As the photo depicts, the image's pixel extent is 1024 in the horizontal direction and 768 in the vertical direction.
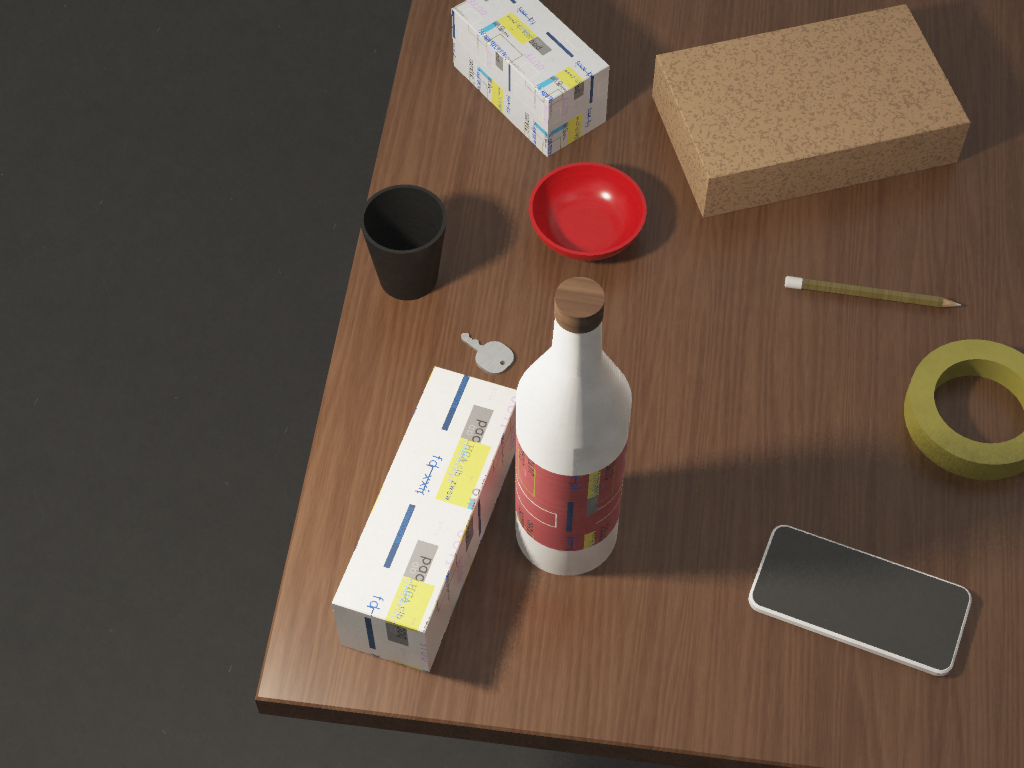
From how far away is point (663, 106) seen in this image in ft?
4.872

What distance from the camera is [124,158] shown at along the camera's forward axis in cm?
233.9

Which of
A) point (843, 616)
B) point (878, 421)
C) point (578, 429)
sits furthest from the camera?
point (878, 421)

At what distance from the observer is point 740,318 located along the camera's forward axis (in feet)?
4.555

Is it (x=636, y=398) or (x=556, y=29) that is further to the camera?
(x=556, y=29)

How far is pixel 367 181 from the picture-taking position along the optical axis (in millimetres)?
2318

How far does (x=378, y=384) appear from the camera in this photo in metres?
1.355

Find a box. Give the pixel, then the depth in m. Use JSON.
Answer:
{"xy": [531, 69], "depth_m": 1.435}

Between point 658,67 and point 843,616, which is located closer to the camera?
point 843,616

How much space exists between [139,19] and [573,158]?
1.206 m

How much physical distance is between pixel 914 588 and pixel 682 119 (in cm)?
43.9

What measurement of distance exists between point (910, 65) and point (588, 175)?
0.957 ft

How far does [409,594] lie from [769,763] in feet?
0.903

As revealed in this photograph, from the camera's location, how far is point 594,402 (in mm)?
1092

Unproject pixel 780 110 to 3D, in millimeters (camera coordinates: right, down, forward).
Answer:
(224, -228, 1436)

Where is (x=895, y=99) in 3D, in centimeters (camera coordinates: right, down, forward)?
(32.1, -23.8, 144.3)

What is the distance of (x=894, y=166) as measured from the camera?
1454 mm

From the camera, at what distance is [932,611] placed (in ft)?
4.073
